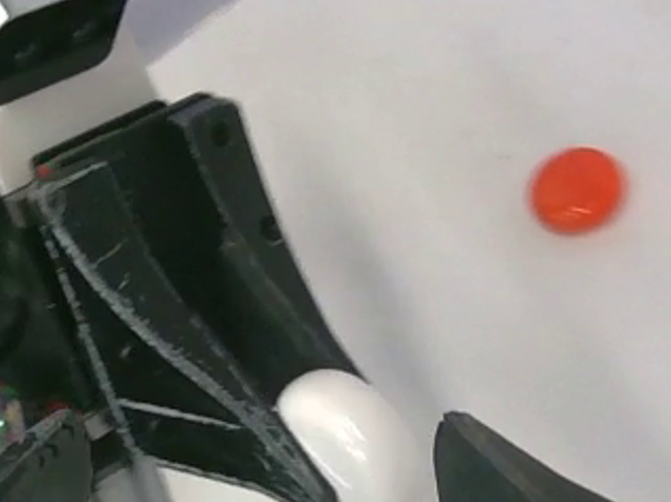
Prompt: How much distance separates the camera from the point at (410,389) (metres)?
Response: About 0.443 m.

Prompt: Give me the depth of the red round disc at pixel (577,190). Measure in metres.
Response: About 0.446 m.

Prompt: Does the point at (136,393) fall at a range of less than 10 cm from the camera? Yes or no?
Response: No.

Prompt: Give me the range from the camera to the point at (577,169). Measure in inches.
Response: About 17.8 in.

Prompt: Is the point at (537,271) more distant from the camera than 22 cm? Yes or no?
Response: Yes.

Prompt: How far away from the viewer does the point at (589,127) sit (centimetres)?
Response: About 48.6 cm.

